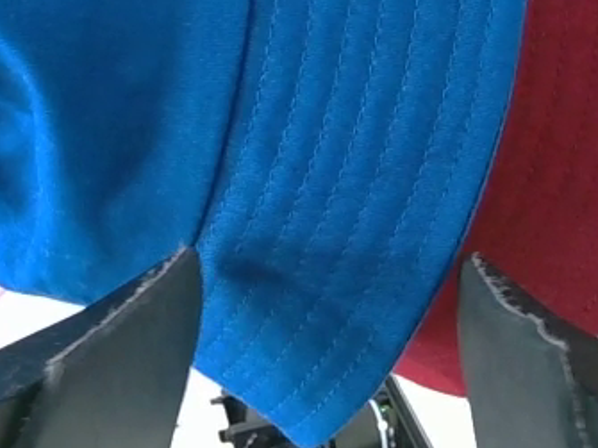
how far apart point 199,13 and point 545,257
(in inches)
3.8 inches
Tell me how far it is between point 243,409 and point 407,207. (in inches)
18.9 inches
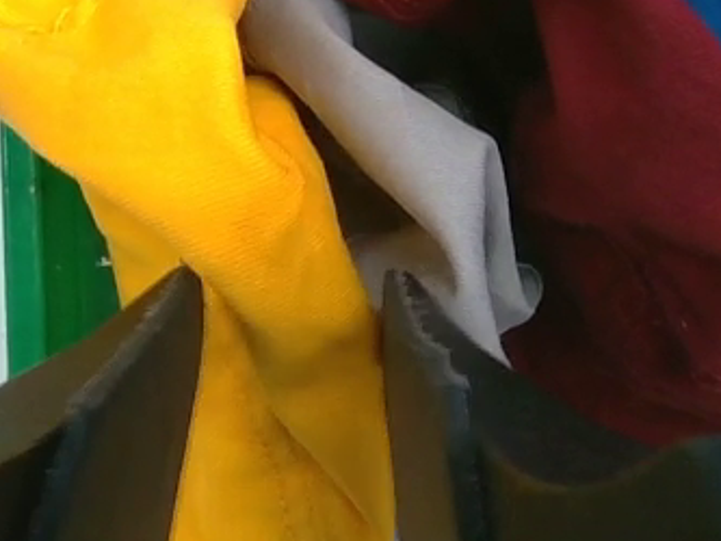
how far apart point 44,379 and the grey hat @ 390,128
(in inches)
3.0 inches
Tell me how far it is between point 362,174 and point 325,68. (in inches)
0.9 inches
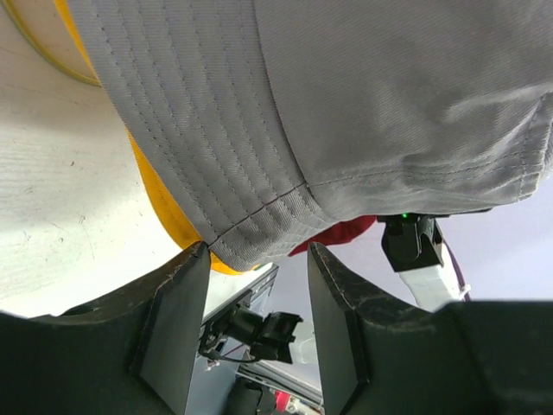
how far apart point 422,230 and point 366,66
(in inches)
13.3 inches
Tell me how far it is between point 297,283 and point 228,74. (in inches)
34.4 inches
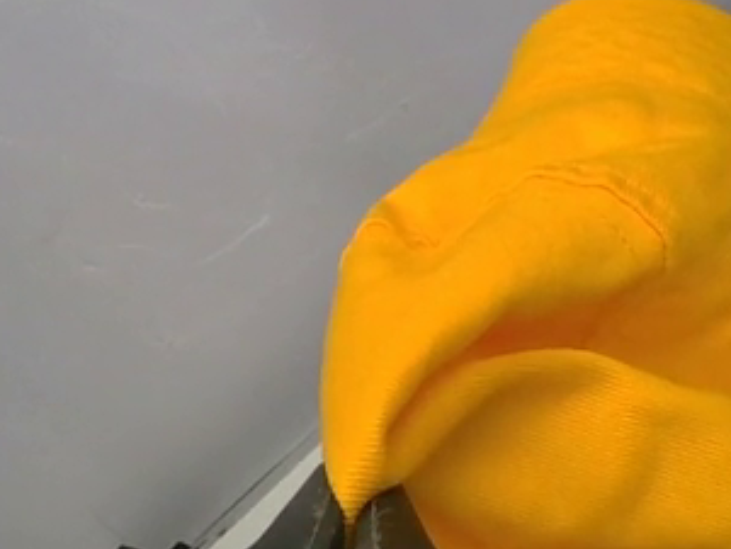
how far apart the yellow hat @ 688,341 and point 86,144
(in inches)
19.3 inches
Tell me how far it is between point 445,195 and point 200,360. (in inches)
22.5 inches
